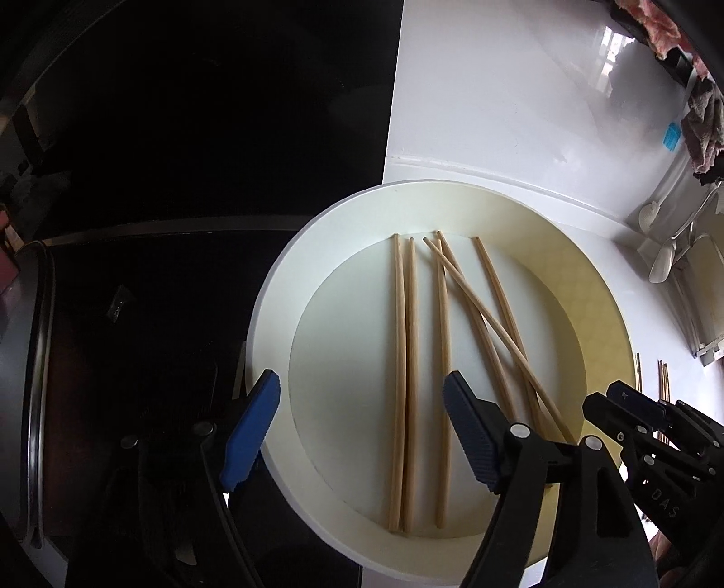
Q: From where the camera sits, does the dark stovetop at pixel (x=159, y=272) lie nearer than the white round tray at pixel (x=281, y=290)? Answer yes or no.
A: No.
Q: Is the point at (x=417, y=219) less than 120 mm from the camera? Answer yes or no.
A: No.
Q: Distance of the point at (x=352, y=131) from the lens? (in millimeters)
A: Approx. 194 mm.
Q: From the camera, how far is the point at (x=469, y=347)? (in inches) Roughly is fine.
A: Approx. 8 in.
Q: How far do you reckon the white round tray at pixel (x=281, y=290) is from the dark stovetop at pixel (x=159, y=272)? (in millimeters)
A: Approx. 195 mm.
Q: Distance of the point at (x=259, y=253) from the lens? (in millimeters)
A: Approx. 265 mm.
